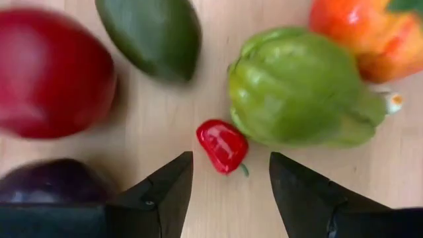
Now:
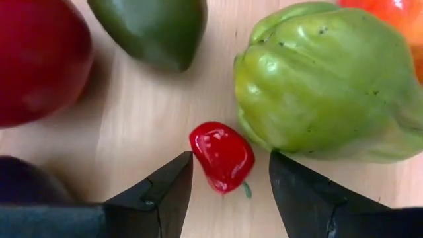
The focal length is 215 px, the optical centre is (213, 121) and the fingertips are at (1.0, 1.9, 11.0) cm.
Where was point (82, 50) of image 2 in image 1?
[109, 74]
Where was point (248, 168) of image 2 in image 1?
[243, 153]
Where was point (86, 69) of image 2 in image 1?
[113, 87]
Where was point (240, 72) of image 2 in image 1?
[232, 82]
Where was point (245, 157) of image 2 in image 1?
[240, 145]
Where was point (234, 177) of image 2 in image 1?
[234, 161]
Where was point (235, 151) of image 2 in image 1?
[232, 141]
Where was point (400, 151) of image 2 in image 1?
[356, 137]
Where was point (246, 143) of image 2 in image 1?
[240, 134]
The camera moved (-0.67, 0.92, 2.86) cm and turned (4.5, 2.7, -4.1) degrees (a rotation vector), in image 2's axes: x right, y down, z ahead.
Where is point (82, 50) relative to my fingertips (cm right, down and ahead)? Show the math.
Same point in image 1: (109, 74)
Lens distortion: small
With the camera's turn undone = (109, 74) rotated by (-4.5, -2.7, 4.1) degrees = (101, 83)
Shift in y = 83 − 50 = 33 px
Pixels from centre = 83 − 121 = -38 px
Depth = (focal length × move down − pixels from centre × move ahead) / shift = (215 × 0.92 − (-38) × 2.86) / 33 = (197.8 − (-108.68)) / 33 = 306.48 / 33 = 9.3 cm
Right of the camera = (x − centre x) × depth / focal length = (82 − 213) × 9.3 / 215 = -5.7 cm
Down from the camera = (y − centre y) × depth / focal length = (50 − 121) × 9.3 / 215 = -3.1 cm
Offset = (right, down, depth) − fingertips = (-5.7, -3.1, 9.3) − (1.0, 1.9, 11.0) = (-6.7, -5.0, -1.7) cm
If I closed now, would that point be between the fingertips? no
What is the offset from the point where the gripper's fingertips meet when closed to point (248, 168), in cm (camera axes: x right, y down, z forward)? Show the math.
Same point in image 1: (243, 153)
Lens distortion: small
With the camera's turn undone = (243, 153) rotated by (-4.5, -2.7, 4.1) degrees = (230, 172)
Shift in x = 230 − 248 = -18 px
Pixels from centre = 230 − 213 = 17 px
Depth = (focal length × move right − pixels from centre × move ahead) / shift = (215 × (-0.67) − 17 × 2.86) / (-18) = (-144.05 − 48.62) / (-18) = -192.67 / (-18) = 10.7 cm
Right of the camera = (x − centre x) × depth / focal length = (248 − 213) × 10.7 / 215 = 1.7 cm
Down from the camera = (y − centre y) × depth / focal length = (168 − 121) × 10.7 / 215 = 2.3 cm
Offset = (right, down, depth) − fingertips = (1.7, 2.3, 10.7) − (1.0, 1.9, 11.0) = (0.7, 0.4, -0.3) cm
If I closed now, would that point be between the fingertips? yes
